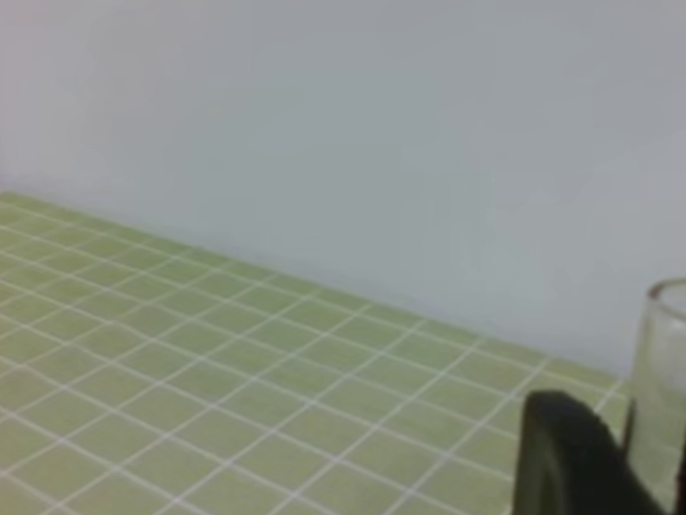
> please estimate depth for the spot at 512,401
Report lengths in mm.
Maybe 563 mm.
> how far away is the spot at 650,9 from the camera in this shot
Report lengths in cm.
It's roughly 51.0 cm from the lens.
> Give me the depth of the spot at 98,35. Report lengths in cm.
Approximately 77.7 cm.
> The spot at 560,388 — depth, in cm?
57.9 cm, roughly.
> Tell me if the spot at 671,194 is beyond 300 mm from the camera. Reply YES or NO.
YES
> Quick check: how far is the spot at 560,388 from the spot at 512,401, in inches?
roughly 1.4 in
